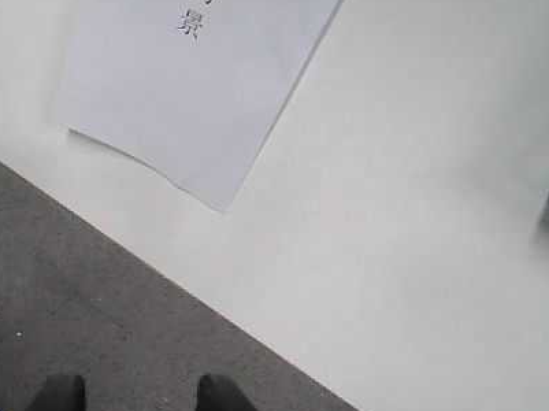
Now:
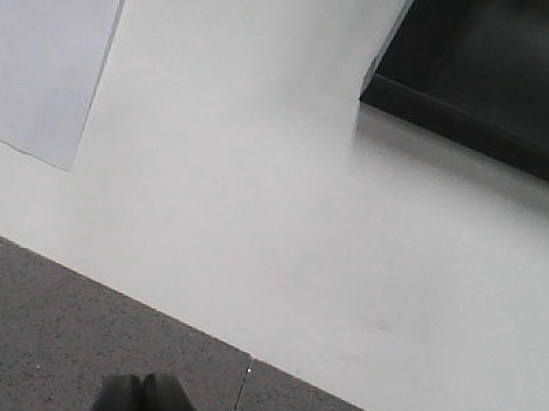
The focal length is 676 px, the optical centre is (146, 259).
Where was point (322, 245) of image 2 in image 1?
[481, 332]
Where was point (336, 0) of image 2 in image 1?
[539, 86]
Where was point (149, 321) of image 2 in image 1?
[281, 373]
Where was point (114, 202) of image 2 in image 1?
[264, 250]
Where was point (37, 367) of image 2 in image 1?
[166, 402]
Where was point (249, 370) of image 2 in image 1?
out of view
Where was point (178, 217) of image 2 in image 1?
[328, 275]
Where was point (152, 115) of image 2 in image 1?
[318, 173]
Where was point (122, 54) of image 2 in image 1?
[298, 110]
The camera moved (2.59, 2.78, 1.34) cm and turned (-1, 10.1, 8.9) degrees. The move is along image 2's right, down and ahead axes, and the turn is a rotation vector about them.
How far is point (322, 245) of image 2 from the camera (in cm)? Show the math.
In image 1: (481, 332)
Lens distortion: small
Corrected for the turn = (481, 332) rotated by (1, -10.1, -8.9) degrees = (349, 275)
Shift in y = 275 - 245 = 30 px
Pixels from centre = 275 - 259 = 16 px
Depth = (focal length · move down - pixels from centre · move ahead) / shift = (676 · 2.78 - 16 · 1.34) / 30 = (1879.28 - 21.44) / 30 = 1857.84 / 30 = 61.9 cm
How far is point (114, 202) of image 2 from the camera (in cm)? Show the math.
In image 1: (264, 250)
Lens distortion: small
Corrected for the turn = (264, 250) rotated by (1, -10.1, -8.9) degrees = (140, 230)
Shift in y = 230 - 202 = 28 px
Pixels from centre = 230 - 259 = -29 px
Depth = (focal length · move down - pixels from centre · move ahead) / shift = (676 · 2.78 - (-29) · 1.34) / 28 = (1879.28 - (-38.86)) / 28 = 1918.14 / 28 = 68.5 cm
